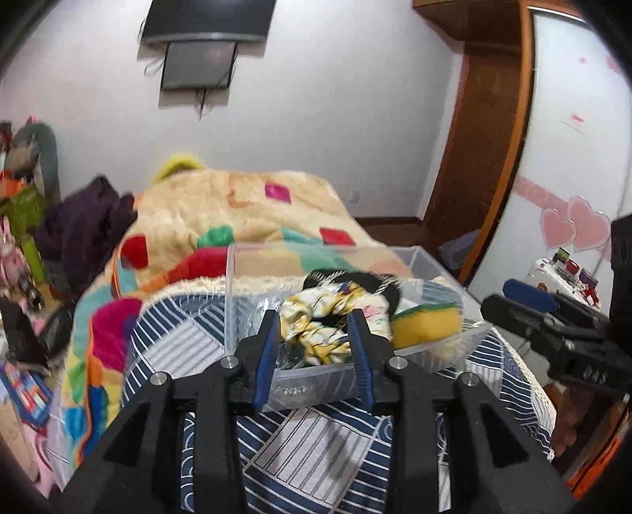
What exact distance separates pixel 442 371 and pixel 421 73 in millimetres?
2146

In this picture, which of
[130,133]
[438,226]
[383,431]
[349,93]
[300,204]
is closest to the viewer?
[383,431]

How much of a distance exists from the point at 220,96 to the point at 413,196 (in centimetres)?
186.2

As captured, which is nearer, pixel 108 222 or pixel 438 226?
pixel 108 222

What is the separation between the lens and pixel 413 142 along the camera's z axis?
181.3 cm

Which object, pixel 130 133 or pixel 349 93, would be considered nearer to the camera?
pixel 130 133

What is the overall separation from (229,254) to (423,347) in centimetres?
19.6

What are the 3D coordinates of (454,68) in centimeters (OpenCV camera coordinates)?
(128.1, -174.3, 147.1)

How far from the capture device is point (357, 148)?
1646 mm

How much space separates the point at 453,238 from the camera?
6.409 ft

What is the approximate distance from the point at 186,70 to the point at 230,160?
63.8cm

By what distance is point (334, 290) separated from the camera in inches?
7.88

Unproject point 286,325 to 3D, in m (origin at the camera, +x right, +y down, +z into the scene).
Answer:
(-0.022, 0.050, 0.170)

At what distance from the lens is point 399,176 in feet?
6.44

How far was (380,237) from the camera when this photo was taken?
1.93 metres

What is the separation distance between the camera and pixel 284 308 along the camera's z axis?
0.600ft

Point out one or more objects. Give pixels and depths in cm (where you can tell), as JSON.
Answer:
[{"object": "yellow-white floral cloth", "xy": [316, 320], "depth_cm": 18.7}, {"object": "dark purple garment", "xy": [87, 225]}, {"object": "beige blanket", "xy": [245, 214], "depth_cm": 59.7}, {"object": "yellow-green sponge", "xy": [426, 320], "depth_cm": 17.2}, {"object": "clear plastic bin", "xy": [236, 285]}, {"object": "wardrobe door", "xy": [573, 158]}]

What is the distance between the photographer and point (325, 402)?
0.604 feet
